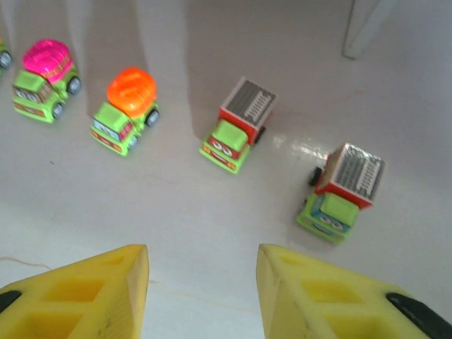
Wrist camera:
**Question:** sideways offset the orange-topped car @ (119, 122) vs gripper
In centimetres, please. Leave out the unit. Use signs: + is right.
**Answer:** -5

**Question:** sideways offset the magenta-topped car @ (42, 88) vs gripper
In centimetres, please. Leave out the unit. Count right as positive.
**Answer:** -10

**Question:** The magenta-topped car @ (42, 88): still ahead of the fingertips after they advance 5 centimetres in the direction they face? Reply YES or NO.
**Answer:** YES

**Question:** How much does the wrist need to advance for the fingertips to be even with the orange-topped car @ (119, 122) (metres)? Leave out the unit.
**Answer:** 0.11

